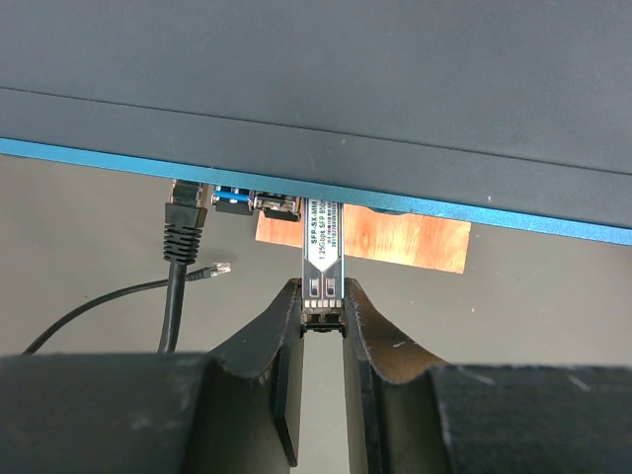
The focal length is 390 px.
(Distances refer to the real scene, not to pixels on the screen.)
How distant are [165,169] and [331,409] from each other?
364 mm

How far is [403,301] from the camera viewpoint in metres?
0.414

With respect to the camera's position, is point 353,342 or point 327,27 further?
point 327,27

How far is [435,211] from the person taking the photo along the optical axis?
11.6 centimetres

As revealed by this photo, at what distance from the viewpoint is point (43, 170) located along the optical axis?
0.423m

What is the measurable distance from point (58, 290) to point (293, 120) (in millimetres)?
424

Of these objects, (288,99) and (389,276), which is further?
(389,276)

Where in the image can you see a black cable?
(183, 237)

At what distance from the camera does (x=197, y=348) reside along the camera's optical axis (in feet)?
1.366

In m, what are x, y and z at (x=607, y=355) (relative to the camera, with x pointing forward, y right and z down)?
(0.412, 0.310, 0.128)

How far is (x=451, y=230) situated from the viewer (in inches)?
15.97

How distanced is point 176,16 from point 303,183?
0.211ft

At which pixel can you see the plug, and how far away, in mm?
(321,252), 126 mm

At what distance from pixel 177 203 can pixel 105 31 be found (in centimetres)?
5.9

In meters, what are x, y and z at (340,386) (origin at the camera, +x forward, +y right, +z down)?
(0.414, 0.021, 0.160)

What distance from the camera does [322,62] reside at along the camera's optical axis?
0.115 meters

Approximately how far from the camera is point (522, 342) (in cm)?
41.3

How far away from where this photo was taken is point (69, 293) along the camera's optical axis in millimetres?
420

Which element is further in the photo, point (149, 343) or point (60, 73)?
point (149, 343)
